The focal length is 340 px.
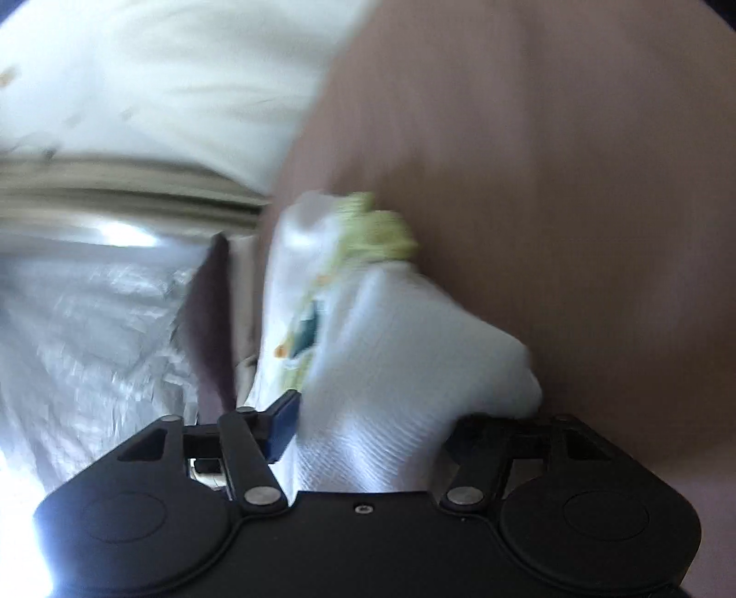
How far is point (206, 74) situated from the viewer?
20.86 inches

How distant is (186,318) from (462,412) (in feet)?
1.91

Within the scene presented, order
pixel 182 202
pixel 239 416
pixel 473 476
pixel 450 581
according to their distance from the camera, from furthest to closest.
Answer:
pixel 182 202
pixel 239 416
pixel 473 476
pixel 450 581

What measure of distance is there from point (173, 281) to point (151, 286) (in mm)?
94

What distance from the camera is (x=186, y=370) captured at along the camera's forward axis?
1052mm

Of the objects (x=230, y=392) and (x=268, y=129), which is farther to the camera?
(x=268, y=129)

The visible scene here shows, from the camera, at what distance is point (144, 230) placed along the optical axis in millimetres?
1073

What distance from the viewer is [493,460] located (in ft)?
0.22

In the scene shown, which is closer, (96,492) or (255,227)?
(96,492)

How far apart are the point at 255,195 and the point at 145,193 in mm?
478

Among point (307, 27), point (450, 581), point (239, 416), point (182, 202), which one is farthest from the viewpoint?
point (182, 202)

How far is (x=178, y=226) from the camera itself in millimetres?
1105

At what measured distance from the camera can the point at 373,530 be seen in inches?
2.01

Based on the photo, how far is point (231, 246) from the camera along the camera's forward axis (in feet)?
2.04

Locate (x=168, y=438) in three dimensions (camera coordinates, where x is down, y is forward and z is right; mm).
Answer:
(30, 72, -49)

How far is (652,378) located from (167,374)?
1.22 m

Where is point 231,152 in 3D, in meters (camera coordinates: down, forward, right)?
(-0.437, 0.781, -0.347)

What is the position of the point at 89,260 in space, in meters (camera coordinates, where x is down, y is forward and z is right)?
(-0.232, 1.039, -1.108)

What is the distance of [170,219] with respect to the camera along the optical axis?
110.6 cm

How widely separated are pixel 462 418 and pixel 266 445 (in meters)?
0.06

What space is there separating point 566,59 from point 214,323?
1.888ft

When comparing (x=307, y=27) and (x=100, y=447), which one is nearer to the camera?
(x=307, y=27)

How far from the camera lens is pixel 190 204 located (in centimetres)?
118.6
